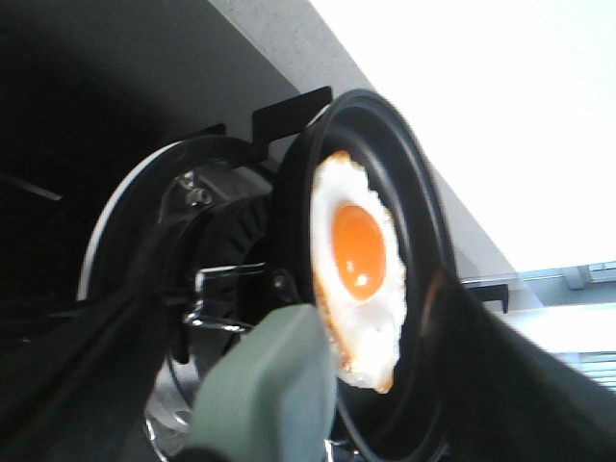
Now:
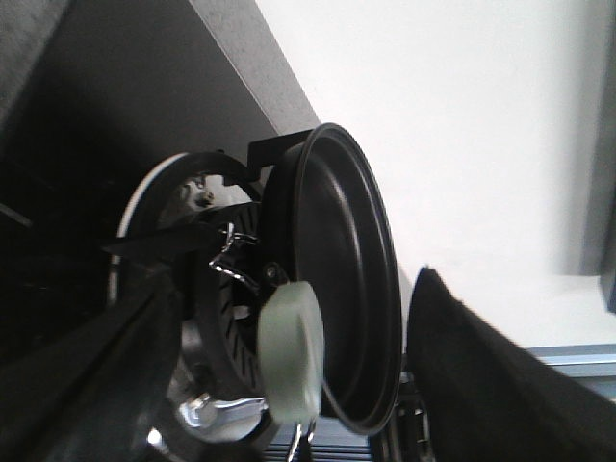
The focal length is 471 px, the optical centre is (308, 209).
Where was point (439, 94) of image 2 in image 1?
out of view
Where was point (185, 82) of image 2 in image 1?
[158, 50]
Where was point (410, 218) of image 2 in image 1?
[468, 146]
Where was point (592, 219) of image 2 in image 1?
out of view
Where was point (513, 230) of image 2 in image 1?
[594, 145]
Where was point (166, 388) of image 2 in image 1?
on the gripper
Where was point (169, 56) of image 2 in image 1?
[130, 20]
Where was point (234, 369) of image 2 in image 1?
hidden
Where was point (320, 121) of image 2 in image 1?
[350, 53]
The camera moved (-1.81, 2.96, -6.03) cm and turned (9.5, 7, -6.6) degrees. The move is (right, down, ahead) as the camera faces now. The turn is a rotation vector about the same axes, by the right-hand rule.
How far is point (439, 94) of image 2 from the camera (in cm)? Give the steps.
In image 1: out of view, so can't triangulate
Depth ≈ 48.3 cm
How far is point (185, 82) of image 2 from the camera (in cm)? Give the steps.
In image 1: (158, 50)
Lens distortion: small
Corrected for the turn = (158, 50) rotated by (-9.5, -7, 6.6) degrees = (115, 109)
Shift in x = 115 - 185 = -70 px
Pixels from centre = 115 - 308 = -193 px
Depth = (focal length * move right - pixels from centre * move ahead) / shift = (471 * (-1.81) - (-193) * (-6.03)) / (-70) = (-852.51 - 1163.79) / (-70) = -2016.3 / (-70) = 28.8 cm
